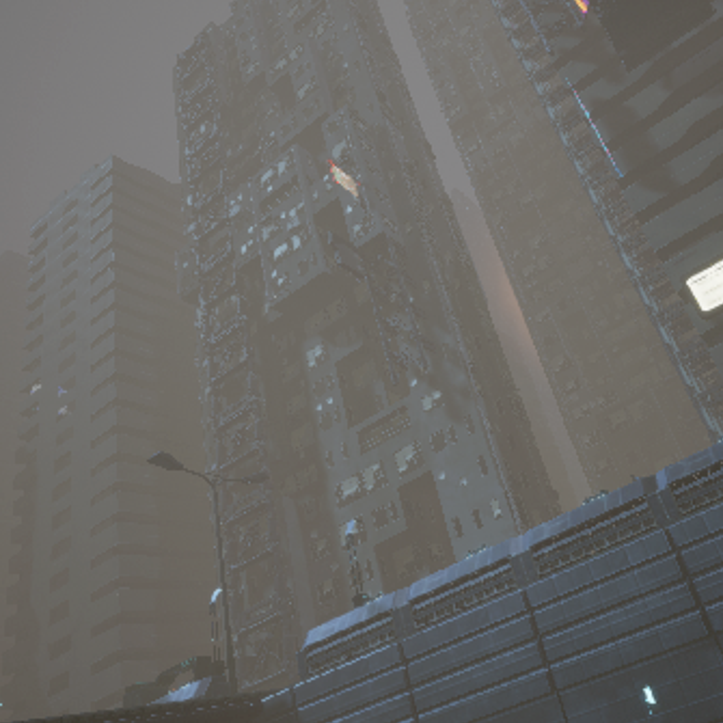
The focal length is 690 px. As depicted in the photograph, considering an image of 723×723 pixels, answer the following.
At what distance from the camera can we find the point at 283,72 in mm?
70937

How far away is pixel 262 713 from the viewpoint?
32.4 meters

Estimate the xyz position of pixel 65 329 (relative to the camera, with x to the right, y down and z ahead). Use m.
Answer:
(-32.85, -4.04, 85.29)

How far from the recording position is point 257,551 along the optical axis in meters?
53.6

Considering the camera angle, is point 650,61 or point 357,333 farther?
point 357,333

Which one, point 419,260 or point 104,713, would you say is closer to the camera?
point 104,713

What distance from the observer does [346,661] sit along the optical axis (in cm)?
3074

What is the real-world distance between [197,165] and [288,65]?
15.4 metres

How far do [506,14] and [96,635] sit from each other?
6479 cm

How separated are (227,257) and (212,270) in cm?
217

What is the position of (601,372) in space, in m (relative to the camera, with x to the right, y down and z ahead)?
(25.64, 1.06, 70.42)

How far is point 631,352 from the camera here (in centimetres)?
6677

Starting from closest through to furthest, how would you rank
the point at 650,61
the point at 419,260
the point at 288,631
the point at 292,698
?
the point at 292,698 → the point at 650,61 → the point at 288,631 → the point at 419,260

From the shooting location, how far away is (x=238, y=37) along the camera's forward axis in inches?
3104

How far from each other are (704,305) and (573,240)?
40438mm

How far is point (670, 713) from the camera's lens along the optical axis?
71.2 feet

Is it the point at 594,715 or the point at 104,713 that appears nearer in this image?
the point at 594,715

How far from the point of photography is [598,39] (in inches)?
1822

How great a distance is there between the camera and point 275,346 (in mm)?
61508

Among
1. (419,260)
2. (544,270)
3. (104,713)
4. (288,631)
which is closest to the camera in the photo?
(104,713)

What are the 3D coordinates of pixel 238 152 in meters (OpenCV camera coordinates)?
(-12.36, -22.19, 74.47)

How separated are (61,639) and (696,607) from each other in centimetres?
6201

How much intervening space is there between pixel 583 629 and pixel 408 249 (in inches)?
1420
